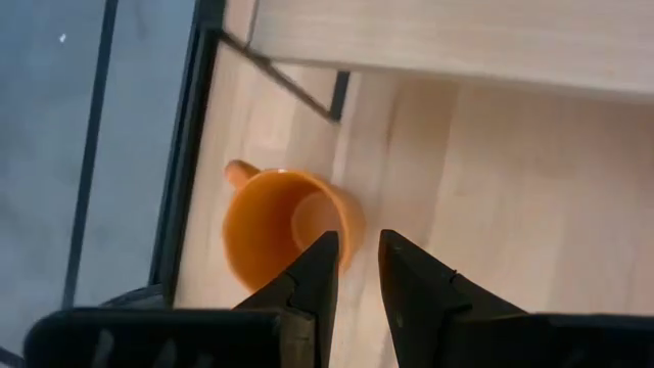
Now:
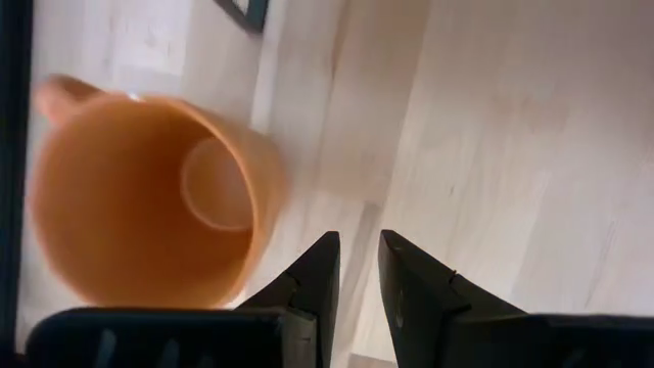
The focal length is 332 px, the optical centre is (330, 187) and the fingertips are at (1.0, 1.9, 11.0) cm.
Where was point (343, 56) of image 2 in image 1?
[395, 135]
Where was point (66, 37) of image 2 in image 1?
[222, 129]
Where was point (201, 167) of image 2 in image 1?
[306, 213]
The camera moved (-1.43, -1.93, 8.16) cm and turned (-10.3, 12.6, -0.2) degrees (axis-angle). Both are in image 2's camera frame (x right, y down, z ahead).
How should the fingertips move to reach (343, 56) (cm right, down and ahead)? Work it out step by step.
Match in image 1: (395, 135)
Lens distortion: small
With the camera's turn undone = (395, 135) rotated by (10.3, -12.6, 0.2) degrees = (323, 73)
Disparity in x = 323 - 343 = -20 px
Pixels from centre = 323 - 330 = -7 px
Depth = (focal length * move right - pixels from centre * move ahead) / disparity = (332 * (-1.43) - (-7) * 8.16) / (-20) = (-474.76 - (-57.12)) / (-20) = -417.64 / (-20) = 20.9 cm
Right of the camera = (x - centre x) * depth / focal length = (343 - 330) * 20.9 / 332 = 0.8 cm
Down from the camera = (y - centre y) * depth / focal length = (56 - 187) * 20.9 / 332 = -8.2 cm
From the fingertips = (right, down, depth) - fingertips = (0.8, -8.2, 20.9) - (1.0, 1.9, 11.0) = (-0.2, -10.1, 9.9) cm
Is that point where the fingertips would close? no
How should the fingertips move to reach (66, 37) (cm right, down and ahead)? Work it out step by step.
Match in image 1: (222, 129)
Lens distortion: small
With the camera's turn undone = (222, 129) rotated by (10.3, -12.6, 0.2) degrees = (125, 54)
Disparity in x = 125 - 66 = 59 px
Pixels from centre = 125 - 330 = -205 px
Depth = (focal length * move right - pixels from centre * move ahead) / disparity = (332 * (-1.43) - (-205) * 8.16) / 59 = (-474.76 - (-1672.8)) / 59 = 1198.04 / 59 = 20.3 cm
Right of the camera: about -16.3 cm
Down from the camera: about -9.3 cm
From the fingertips = (right, down, depth) - fingertips = (-16.3, -9.3, 20.3) - (1.0, 1.9, 11.0) = (-17.3, -11.2, 9.3) cm
Is that point where the fingertips would close? no
